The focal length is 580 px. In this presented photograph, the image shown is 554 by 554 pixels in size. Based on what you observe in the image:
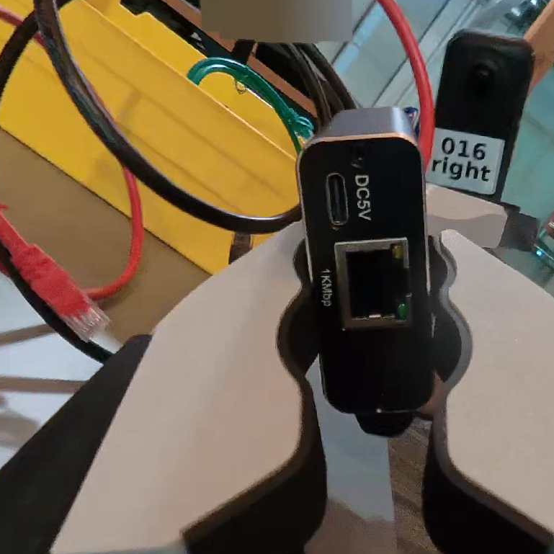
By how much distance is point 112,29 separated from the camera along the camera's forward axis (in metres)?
0.380

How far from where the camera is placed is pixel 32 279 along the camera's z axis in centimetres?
21.2

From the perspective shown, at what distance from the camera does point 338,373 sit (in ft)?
0.387

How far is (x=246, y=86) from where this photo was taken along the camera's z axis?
0.559 metres

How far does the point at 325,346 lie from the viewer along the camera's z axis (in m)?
0.116

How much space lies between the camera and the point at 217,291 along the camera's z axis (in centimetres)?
10.9

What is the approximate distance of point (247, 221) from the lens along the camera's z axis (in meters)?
0.162
